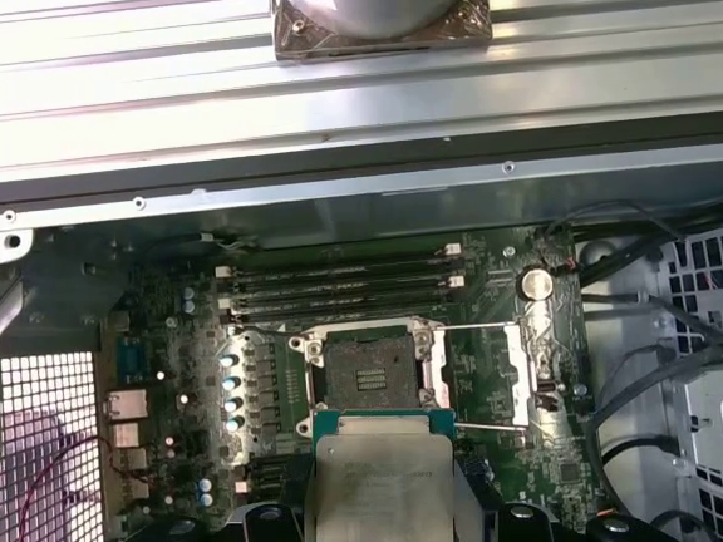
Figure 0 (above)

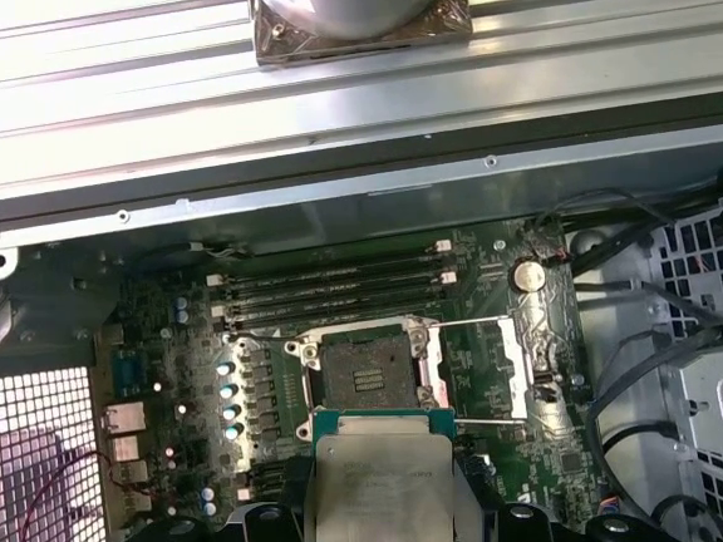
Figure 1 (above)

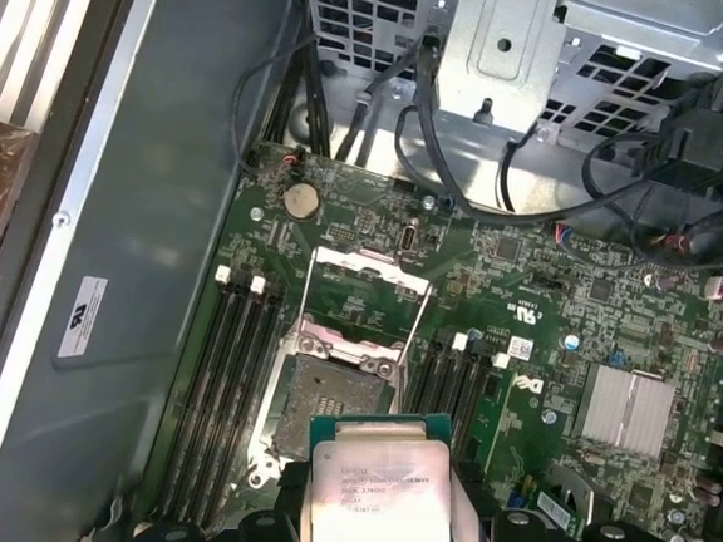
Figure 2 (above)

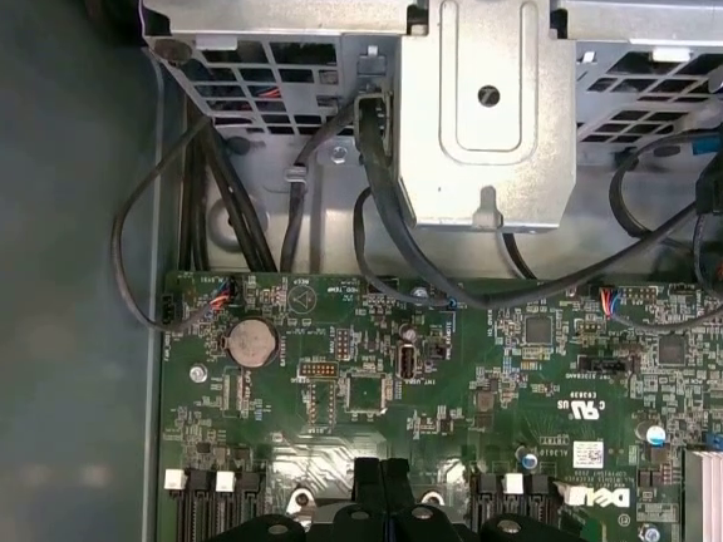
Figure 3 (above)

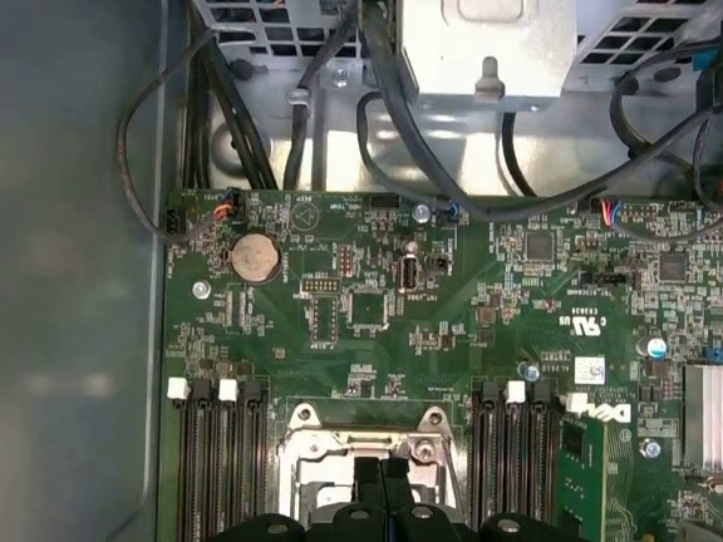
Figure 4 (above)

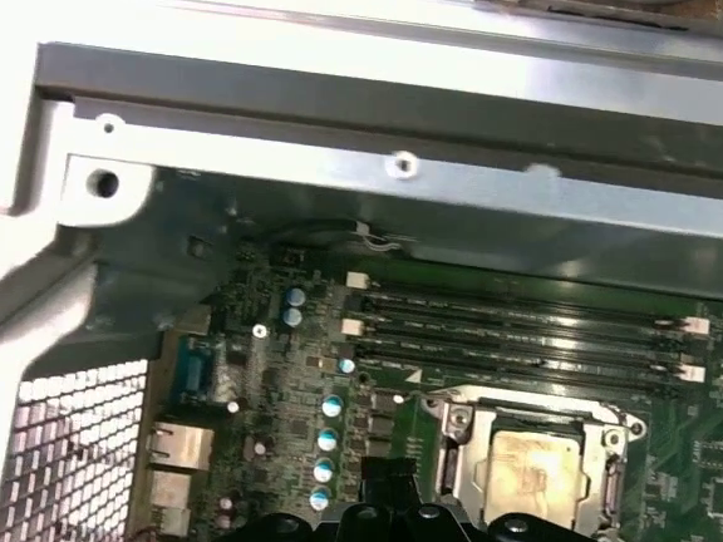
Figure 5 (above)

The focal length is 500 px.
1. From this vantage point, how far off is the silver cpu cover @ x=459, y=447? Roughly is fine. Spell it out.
nine inches
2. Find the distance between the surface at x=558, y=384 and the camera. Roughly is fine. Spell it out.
nine inches
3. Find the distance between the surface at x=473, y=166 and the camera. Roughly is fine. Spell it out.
three inches
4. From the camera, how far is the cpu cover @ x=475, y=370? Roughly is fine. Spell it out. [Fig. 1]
thirteen inches
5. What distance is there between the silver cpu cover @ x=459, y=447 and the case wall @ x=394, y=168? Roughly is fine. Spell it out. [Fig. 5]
seven inches
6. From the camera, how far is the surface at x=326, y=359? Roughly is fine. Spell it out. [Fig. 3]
eight inches
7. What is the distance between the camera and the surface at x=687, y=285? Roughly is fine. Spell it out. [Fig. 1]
twelve inches
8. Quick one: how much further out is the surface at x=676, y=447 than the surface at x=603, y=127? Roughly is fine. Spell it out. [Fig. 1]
six inches
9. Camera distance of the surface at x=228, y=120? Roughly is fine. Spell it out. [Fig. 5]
three inches
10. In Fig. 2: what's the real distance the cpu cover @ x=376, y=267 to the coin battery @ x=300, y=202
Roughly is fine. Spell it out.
three inches
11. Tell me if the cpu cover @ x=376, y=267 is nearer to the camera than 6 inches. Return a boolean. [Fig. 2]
false
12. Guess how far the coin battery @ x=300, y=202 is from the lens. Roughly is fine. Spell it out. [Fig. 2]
eleven inches
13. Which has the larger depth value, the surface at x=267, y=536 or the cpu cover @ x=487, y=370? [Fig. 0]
the cpu cover @ x=487, y=370
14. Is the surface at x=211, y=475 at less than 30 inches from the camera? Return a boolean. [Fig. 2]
true
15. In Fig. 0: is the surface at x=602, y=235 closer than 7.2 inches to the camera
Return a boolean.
false
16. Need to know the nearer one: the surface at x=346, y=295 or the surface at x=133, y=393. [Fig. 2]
the surface at x=133, y=393
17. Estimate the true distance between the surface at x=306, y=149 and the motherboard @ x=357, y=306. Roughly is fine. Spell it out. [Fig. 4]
three inches
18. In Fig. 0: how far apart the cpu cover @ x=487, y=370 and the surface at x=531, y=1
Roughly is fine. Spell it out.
eleven inches
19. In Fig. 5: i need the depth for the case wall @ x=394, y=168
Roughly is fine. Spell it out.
three inches
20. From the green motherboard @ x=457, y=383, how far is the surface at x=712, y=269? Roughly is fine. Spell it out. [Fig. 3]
five inches
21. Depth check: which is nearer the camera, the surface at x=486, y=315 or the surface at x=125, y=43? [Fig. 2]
the surface at x=125, y=43
